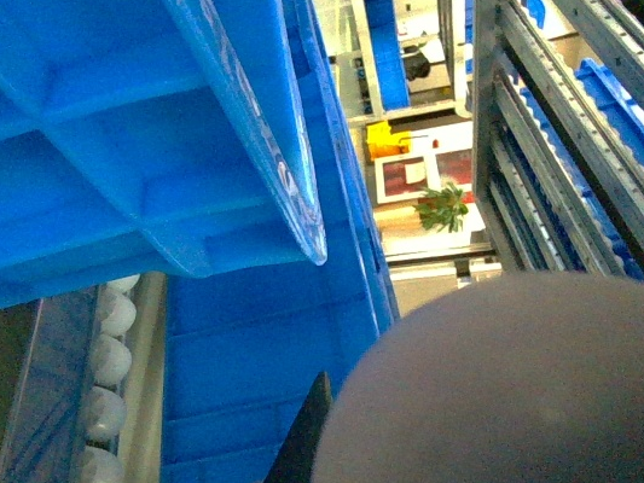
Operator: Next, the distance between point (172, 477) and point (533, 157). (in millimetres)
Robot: That's roughly 913 millimetres.
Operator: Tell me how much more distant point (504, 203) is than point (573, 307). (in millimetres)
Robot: By about 1207 millimetres.
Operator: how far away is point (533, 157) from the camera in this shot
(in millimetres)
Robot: I'd estimate 983 millimetres.
